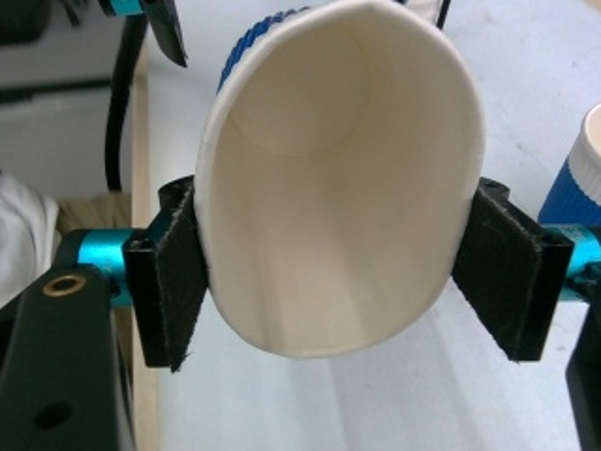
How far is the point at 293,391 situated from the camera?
8.64 inches

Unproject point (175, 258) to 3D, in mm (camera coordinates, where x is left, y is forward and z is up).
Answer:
(25, 80, -6)

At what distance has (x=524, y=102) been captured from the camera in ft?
1.213

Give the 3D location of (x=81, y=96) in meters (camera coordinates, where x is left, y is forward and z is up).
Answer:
(0.793, 1.463, 0.466)

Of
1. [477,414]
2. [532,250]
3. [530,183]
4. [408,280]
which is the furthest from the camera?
[530,183]

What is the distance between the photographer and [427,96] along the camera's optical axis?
99mm

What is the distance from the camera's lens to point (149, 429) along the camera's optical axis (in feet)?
0.686

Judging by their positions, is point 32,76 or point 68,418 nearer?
point 68,418

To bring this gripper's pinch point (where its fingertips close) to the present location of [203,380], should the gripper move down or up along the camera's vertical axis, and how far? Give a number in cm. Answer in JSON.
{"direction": "down", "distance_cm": 7.9}

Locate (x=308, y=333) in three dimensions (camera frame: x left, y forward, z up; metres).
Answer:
(-0.002, 0.109, -0.029)

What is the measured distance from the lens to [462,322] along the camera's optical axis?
24.2 cm

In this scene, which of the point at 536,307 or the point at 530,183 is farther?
the point at 530,183

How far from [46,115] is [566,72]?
5.012ft

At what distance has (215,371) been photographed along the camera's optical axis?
8.93 inches

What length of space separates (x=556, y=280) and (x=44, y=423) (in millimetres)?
83

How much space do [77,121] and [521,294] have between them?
157.2 centimetres

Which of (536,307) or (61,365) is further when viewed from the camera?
(536,307)

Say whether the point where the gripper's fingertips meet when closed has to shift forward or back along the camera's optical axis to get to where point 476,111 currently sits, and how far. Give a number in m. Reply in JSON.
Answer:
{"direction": "back", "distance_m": 0.026}

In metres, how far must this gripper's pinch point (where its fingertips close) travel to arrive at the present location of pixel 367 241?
0.024

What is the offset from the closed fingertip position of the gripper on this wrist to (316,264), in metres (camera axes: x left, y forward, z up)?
(0.003, 0.018, -0.006)

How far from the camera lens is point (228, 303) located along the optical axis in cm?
9.5

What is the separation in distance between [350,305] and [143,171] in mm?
254

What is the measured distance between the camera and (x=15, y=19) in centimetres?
36.4

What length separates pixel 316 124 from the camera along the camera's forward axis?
16.0 cm

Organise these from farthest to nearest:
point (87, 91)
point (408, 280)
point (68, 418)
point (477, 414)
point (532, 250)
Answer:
point (87, 91) > point (477, 414) > point (408, 280) > point (532, 250) > point (68, 418)

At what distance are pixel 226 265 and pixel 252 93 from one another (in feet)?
0.256

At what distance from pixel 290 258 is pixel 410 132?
0.052m
